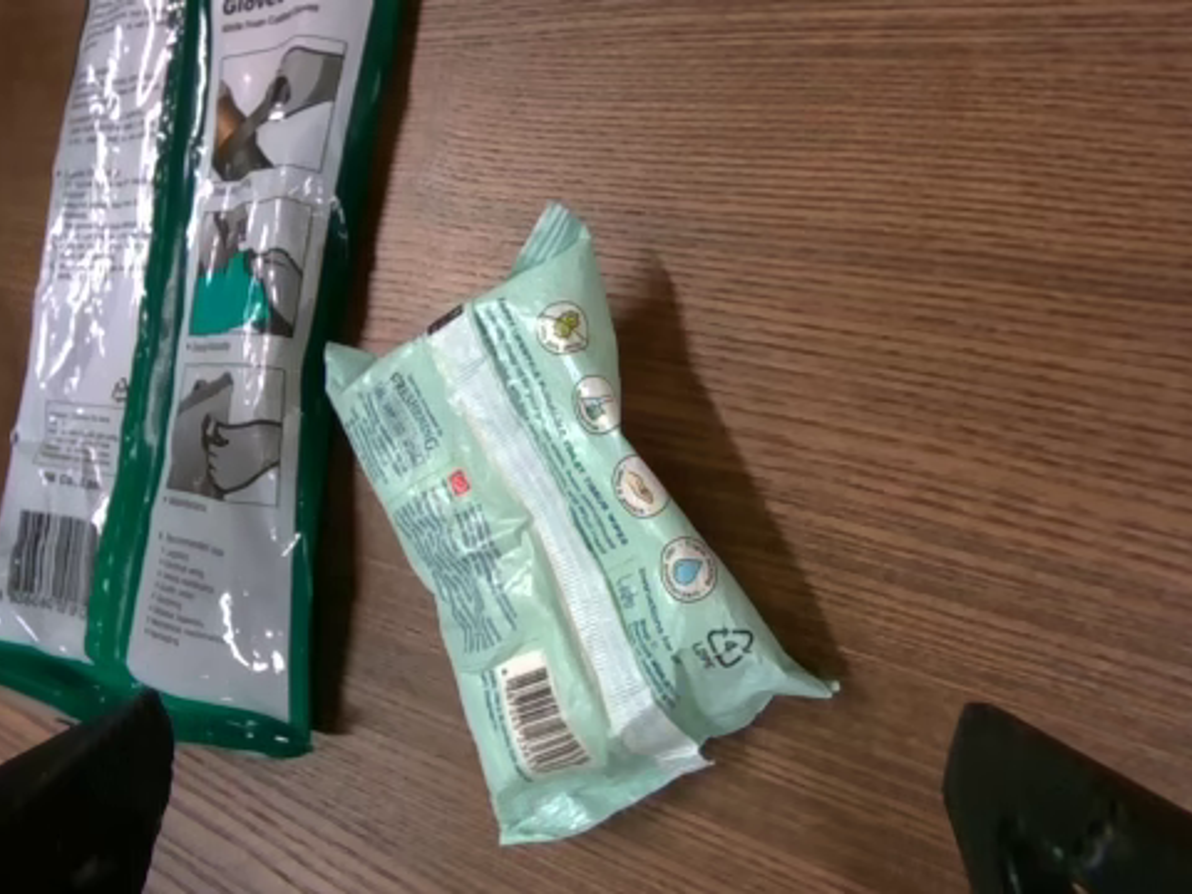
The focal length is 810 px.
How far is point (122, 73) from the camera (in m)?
0.262
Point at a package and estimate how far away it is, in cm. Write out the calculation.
Position in the image: (619, 659)
Edges: (432, 327), (674, 778)
Span in the image = sqrt((674 - 432)**2 + (778 - 327)**2) = 512 px
Physical span ~ 11.1 cm
Distance = focal length * physical span / span in the image = 810 * 11.1 / 512 = 17.6 cm
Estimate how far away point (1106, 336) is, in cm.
16.1
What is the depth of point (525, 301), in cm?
17.4
